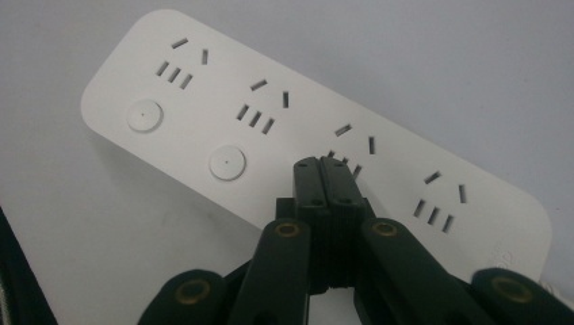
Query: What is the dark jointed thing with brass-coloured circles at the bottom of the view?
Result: A robot gripper
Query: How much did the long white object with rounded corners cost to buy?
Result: I can't tell what it cost from a photo.
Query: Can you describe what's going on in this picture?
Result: A dark robot gripper with its fingers together is positioned over a white power strip. The strip lies diagonally on a plain, pale grey surface. A dark edge shows at the lower left of the view.
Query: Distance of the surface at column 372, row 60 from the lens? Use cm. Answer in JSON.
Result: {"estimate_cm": 16.7}
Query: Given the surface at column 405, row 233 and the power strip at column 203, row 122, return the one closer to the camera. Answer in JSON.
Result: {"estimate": "surface at column 405, row 233"}
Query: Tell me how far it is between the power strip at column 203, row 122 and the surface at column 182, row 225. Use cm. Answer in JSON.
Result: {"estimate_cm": 5.6}
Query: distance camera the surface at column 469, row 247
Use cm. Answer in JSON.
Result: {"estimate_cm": 11.5}
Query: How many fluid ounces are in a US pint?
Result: There are 16 US fluid ounces in a US pint.
